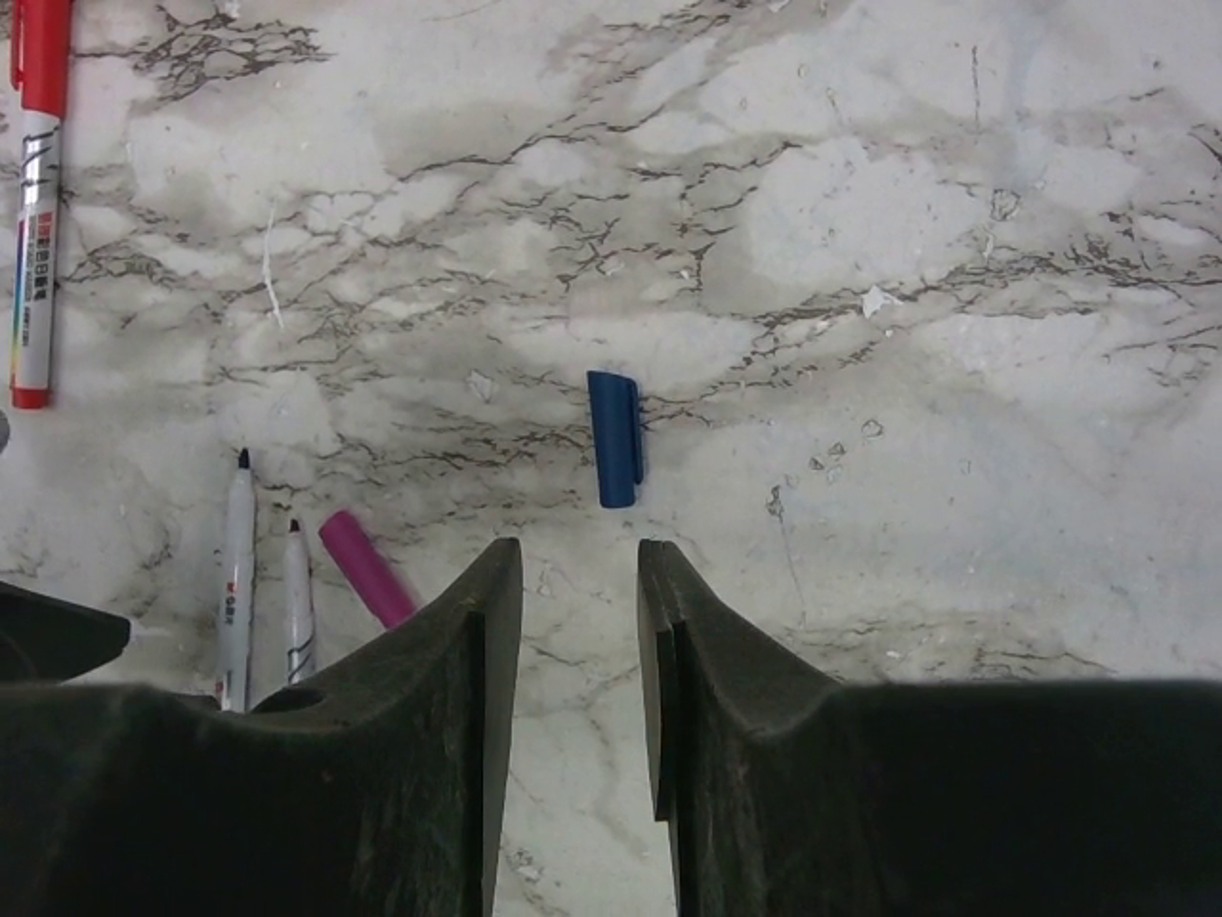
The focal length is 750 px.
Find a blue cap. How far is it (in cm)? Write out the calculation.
Pixel: (613, 392)
Opposite edges: (612, 373), (622, 507)
Size in pixels = √((622 - 612)² + (507 - 373)²) = 134 px
Physical size ≈ 4.0 cm
Depth = focal length × physical size / size in pixels = 750 × 4.0 / 134 = 22.4 cm
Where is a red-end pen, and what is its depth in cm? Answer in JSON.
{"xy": [41, 167], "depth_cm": 25.3}
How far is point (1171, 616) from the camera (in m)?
0.214
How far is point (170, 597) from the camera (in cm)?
26.7
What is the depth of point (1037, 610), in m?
0.219
